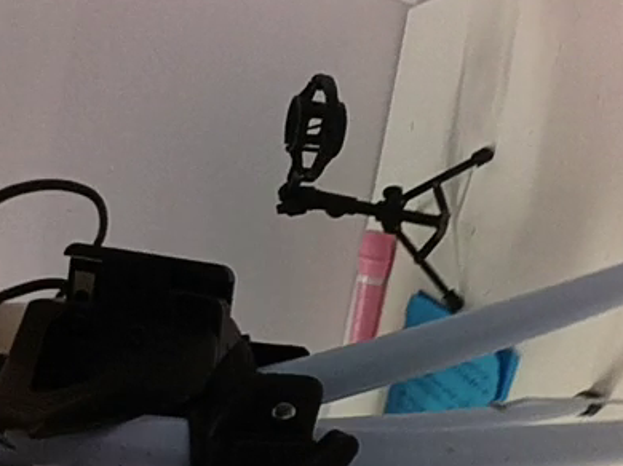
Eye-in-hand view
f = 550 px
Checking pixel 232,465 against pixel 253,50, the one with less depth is pixel 232,465.
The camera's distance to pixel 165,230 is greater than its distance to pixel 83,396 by 64.8 centimetres.
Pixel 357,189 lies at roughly 83.6 centimetres from the camera.
